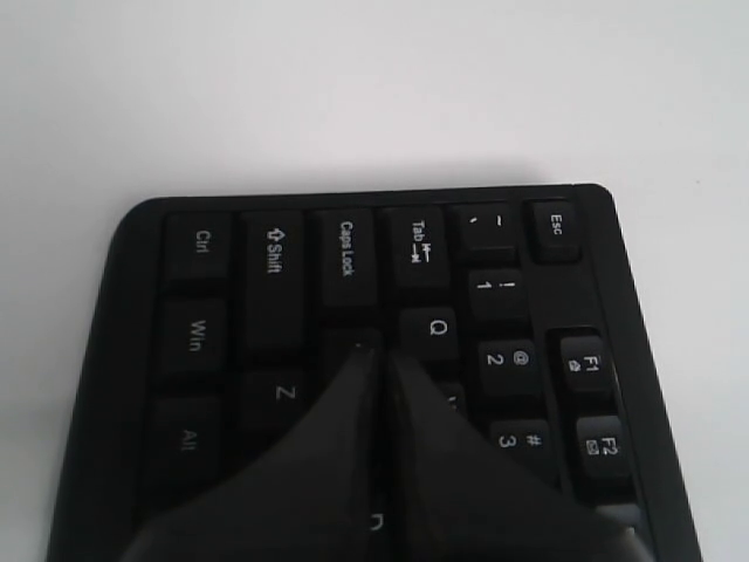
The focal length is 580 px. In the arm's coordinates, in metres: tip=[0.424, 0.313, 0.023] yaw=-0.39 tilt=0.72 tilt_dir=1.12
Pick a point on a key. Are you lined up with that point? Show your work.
Key: pixel (274, 234)
Where the gripper would land if lowered straight down: (369, 430)
Gap right in the image ~ -0.027 m
Gap up in the image ~ 0.048 m
Image right, in the arm's axes = (cos(yaw), sin(yaw)) = (cos(-0.39), sin(-0.39)) = (0.925, -0.380)
Image up, in the arm's axes = (-sin(yaw), cos(yaw)) = (0.380, 0.925)
Move = gap right * image right + gap up * image up = -0.027 * (0.925, -0.380) + 0.048 * (0.380, 0.925) = (-0.007, 0.055) m
Goal = tip + move = (0.424, 0.313) + (-0.007, 0.055) = (0.417, 0.368) m
Length of the move = sqrt((-0.007)**2 + 0.055**2) = 0.055 m
Lined up (within 0.02 m)? 0.055 >= 0.02, so no
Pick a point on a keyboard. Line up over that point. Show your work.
Keyboard: pixel (238, 301)
Where the gripper would land if lowered straight down: (369, 430)
Gap right in the image ~ -0.035 m
Gap up in the image ~ 0.030 m
Image right, in the arm's axes = (cos(yaw), sin(yaw)) = (cos(-0.39), sin(-0.39)) = (0.925, -0.380)
Image up, in the arm's axes = (-sin(yaw), cos(yaw)) = (0.380, 0.925)
Move = gap right * image right + gap up * image up = -0.035 * (0.925, -0.380) + 0.030 * (0.380, 0.925) = (-0.021, 0.041) m
Goal = tip + move = (0.424, 0.313) + (-0.021, 0.041) = (0.403, 0.354) m
Length of the move = sqrt((-0.021)**2 + 0.041**2) = 0.046 m
Already lined up (within 0.02 m)? 0.046 >= 0.02, so no
